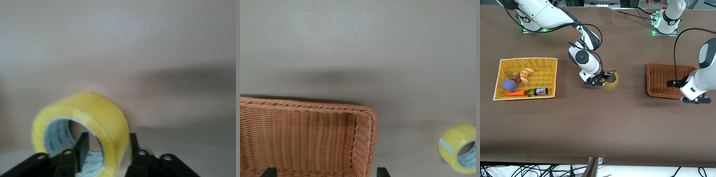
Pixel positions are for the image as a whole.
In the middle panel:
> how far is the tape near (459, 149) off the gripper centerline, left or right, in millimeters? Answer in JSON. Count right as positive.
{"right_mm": 289}
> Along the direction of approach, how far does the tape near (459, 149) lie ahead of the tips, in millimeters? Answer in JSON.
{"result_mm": 218}
